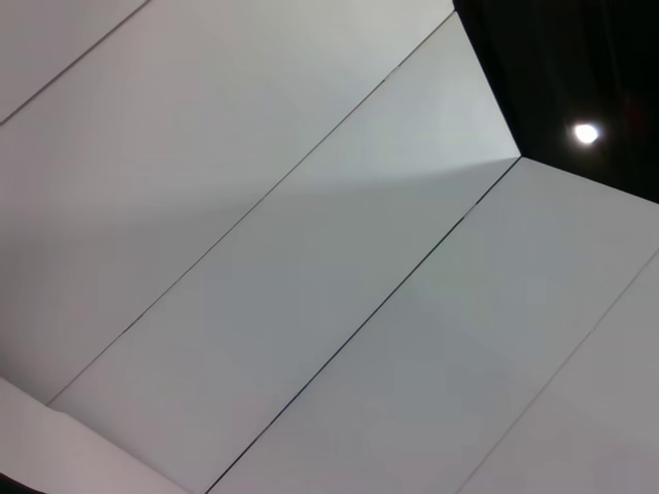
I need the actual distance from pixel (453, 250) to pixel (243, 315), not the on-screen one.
about 0.51 m
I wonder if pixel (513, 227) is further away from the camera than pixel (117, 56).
yes
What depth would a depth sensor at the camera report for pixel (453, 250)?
about 1.41 m
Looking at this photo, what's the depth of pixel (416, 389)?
about 1.23 m
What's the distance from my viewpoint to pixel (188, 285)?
about 1.11 m
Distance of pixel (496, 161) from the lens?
about 1.48 m
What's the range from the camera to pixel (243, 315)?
about 1.20 m
